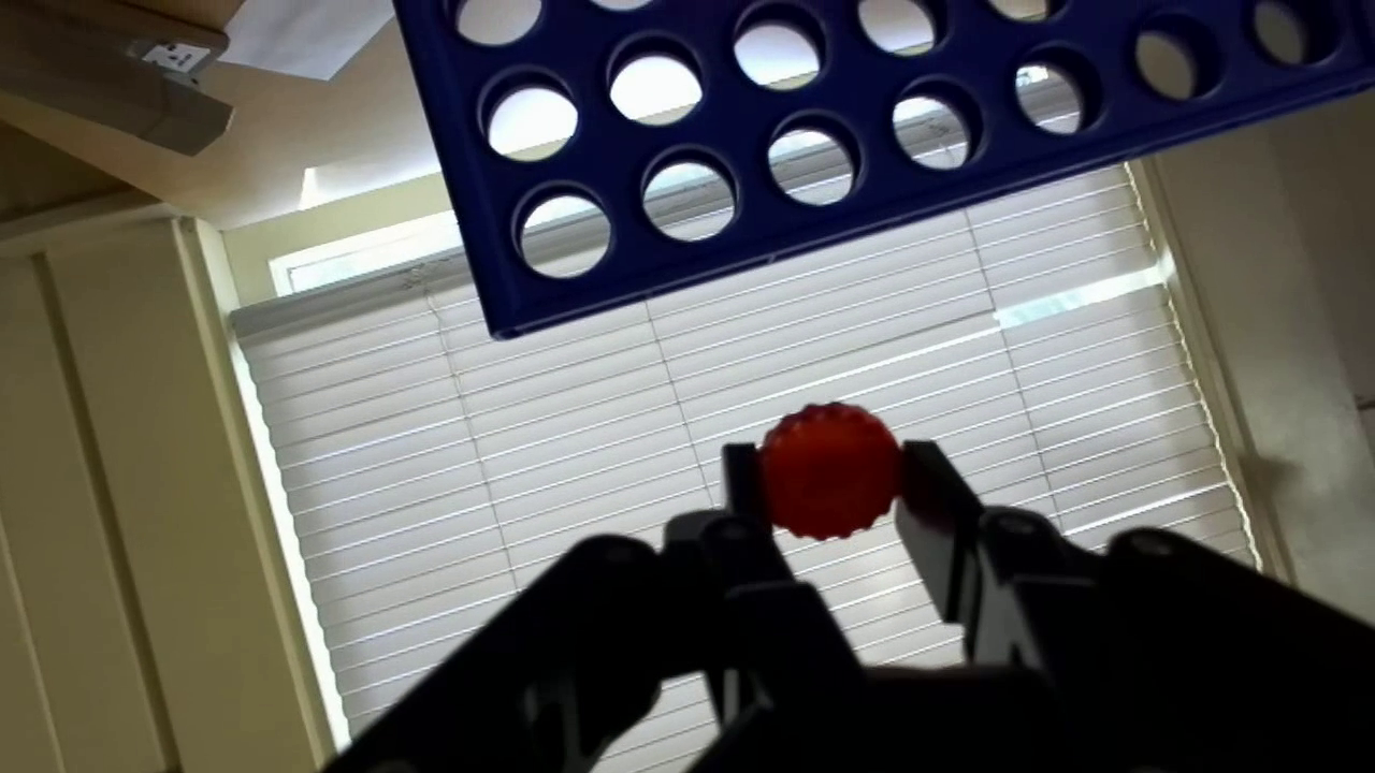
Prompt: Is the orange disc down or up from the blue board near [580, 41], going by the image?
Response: Down

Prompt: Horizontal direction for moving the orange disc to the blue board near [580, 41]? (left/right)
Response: Left

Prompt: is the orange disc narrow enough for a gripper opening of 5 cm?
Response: Yes

